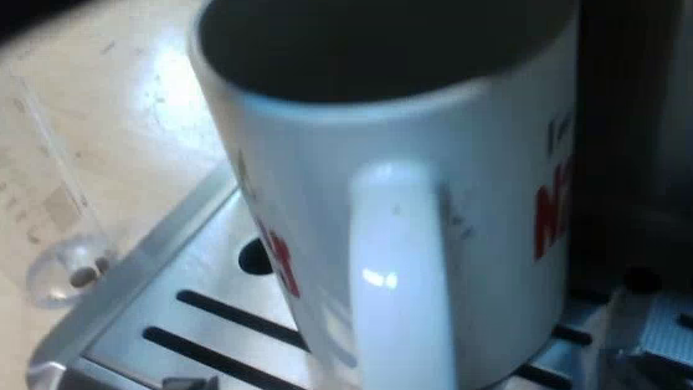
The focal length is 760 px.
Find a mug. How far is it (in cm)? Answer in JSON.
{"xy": [391, 104], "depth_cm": 13.2}
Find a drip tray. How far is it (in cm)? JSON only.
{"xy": [193, 306], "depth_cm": 23.3}
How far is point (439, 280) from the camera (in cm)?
12.7
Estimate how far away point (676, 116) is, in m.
0.201
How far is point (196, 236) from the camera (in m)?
0.256
